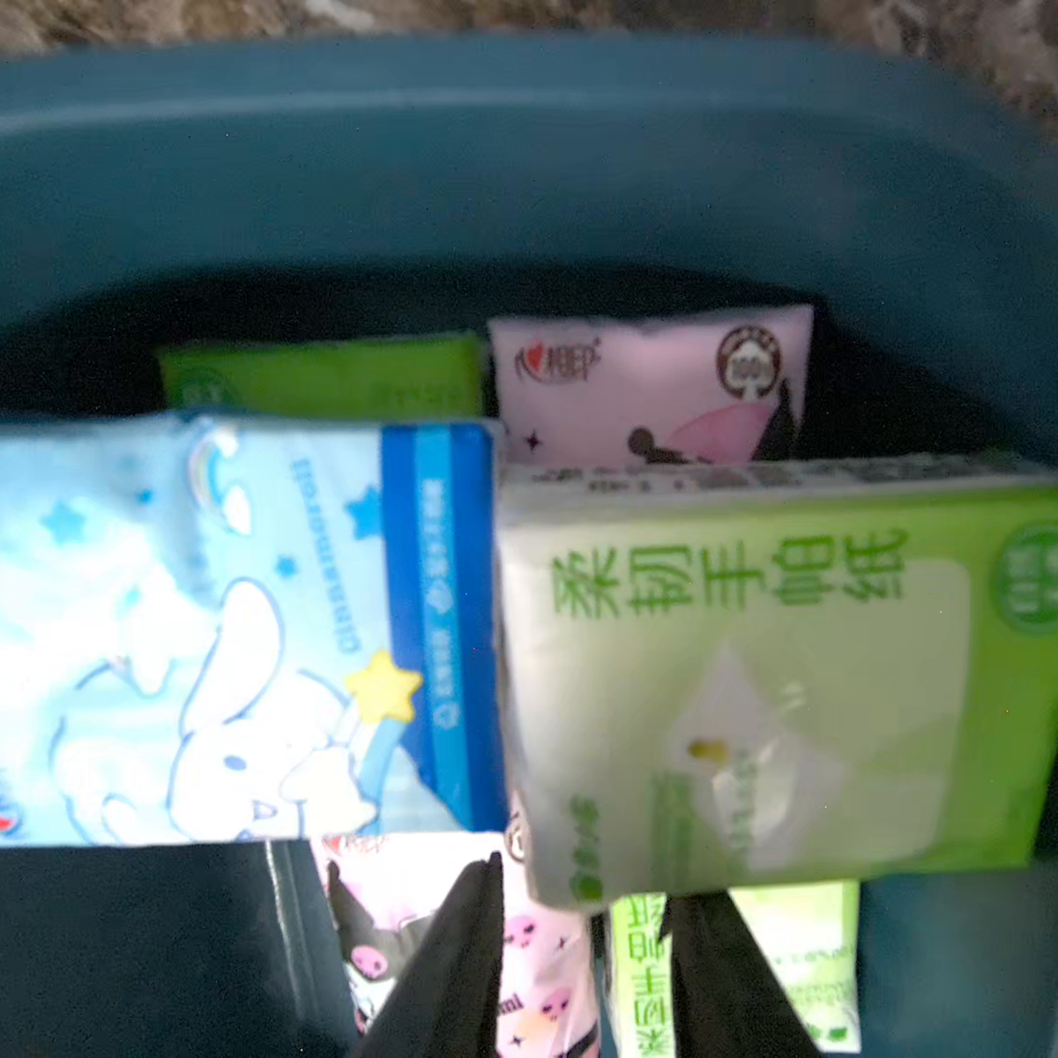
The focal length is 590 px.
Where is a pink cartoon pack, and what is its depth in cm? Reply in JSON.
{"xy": [685, 387], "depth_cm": 9.1}
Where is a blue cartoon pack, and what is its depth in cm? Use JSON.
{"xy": [185, 607], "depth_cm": 6.9}
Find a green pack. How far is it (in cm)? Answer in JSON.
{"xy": [379, 380], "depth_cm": 8.6}
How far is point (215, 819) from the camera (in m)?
0.075
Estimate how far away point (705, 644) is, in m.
0.067
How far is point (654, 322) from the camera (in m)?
0.089
